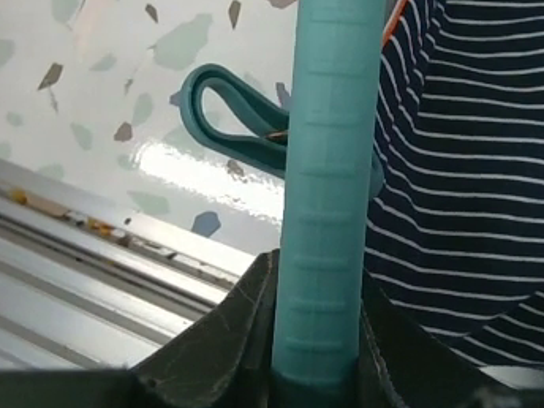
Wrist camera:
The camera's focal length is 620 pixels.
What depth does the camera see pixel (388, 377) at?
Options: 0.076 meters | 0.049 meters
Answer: 0.076 meters
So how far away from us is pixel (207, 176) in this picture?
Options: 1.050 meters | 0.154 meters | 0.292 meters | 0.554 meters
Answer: 0.292 meters
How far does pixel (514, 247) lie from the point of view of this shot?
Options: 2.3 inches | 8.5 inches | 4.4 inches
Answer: 8.5 inches
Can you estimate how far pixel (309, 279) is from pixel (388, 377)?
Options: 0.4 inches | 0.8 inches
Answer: 0.8 inches
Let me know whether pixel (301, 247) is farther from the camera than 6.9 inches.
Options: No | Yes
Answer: No
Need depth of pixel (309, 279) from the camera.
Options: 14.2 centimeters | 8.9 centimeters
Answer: 8.9 centimeters
